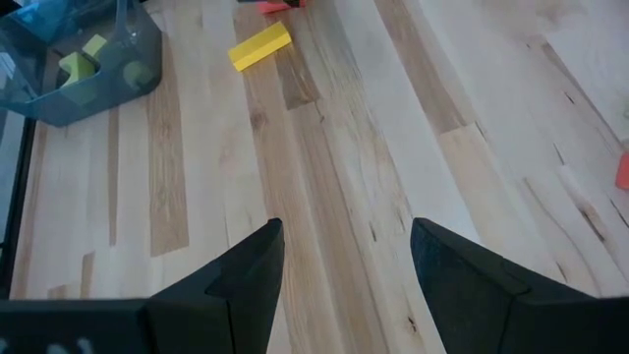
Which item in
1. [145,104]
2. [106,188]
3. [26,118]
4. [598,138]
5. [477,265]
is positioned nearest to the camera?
[477,265]

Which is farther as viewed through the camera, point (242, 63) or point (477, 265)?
point (242, 63)

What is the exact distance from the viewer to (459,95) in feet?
1.00

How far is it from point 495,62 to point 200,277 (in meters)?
0.34

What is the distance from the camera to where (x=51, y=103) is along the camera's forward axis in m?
0.39

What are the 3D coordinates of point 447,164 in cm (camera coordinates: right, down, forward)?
(11.7, -1.4, 28.5)

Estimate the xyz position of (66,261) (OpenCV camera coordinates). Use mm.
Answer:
(-283, 92, 355)

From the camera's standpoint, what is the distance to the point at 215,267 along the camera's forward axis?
70 millimetres

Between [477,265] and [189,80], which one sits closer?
[477,265]

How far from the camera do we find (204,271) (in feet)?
0.22

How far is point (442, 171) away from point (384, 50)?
0.15 meters

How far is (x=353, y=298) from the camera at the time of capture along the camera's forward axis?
26.7 cm

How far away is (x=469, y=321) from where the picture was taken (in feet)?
0.23

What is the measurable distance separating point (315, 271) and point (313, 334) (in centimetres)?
5.1

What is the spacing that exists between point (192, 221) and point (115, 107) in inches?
8.61

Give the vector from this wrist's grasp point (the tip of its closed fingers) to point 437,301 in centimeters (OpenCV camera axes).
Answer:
(2.2, 1.5, -2.3)

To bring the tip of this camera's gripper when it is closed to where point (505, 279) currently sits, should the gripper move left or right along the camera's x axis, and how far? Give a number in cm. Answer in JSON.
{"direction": "right", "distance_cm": 2.8}

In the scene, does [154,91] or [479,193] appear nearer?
[479,193]

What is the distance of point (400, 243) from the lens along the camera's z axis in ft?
0.89

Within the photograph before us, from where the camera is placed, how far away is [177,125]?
0.38 m

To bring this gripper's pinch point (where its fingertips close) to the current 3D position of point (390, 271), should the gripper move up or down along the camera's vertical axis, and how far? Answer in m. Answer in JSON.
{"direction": "down", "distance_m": 0.059}

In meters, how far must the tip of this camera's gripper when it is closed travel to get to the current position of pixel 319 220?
0.19

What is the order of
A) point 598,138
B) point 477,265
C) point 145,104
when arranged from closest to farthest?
point 477,265, point 598,138, point 145,104

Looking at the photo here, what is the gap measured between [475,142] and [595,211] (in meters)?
0.10

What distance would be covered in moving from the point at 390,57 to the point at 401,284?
0.23 meters

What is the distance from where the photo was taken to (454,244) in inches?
3.24

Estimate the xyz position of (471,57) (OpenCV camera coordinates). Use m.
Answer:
(0.154, -0.122, 0.316)
